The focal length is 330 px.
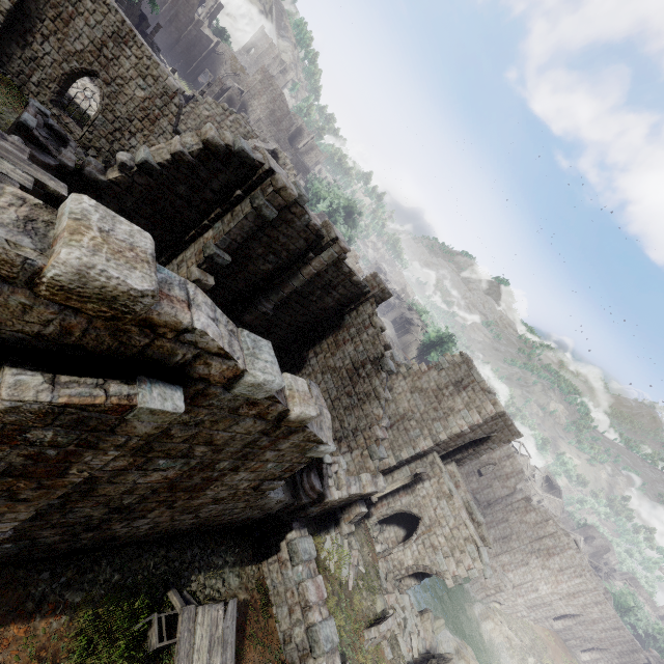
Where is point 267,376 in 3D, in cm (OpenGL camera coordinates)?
(-79, -54, -405)

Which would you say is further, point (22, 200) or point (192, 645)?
point (192, 645)

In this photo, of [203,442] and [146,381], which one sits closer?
[146,381]

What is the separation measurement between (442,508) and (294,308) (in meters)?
13.5

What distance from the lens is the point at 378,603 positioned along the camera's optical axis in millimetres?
14891

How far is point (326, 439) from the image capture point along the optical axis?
23.4 ft

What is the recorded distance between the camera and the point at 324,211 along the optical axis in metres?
57.9

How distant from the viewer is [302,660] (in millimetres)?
9609

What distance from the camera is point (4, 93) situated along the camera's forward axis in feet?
51.1

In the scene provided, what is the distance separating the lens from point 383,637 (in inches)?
511

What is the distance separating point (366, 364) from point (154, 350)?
1490cm

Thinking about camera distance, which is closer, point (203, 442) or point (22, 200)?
point (22, 200)

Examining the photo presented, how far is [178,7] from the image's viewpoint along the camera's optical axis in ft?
178

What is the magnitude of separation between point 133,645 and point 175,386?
304 inches

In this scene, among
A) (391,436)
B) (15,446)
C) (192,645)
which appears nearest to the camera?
(15,446)

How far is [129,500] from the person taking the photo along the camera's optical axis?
5871mm

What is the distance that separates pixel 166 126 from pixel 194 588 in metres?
20.4

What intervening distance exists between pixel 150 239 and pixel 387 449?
64.2ft

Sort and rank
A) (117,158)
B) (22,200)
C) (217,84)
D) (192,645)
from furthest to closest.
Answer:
(217,84)
(117,158)
(192,645)
(22,200)

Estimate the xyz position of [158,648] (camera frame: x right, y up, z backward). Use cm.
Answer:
(-395, -720, -755)

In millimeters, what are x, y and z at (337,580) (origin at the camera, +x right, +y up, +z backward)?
(238, -10373, -13859)

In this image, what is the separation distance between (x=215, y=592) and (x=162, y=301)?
1023 cm

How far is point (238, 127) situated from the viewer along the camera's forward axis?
25.8 m
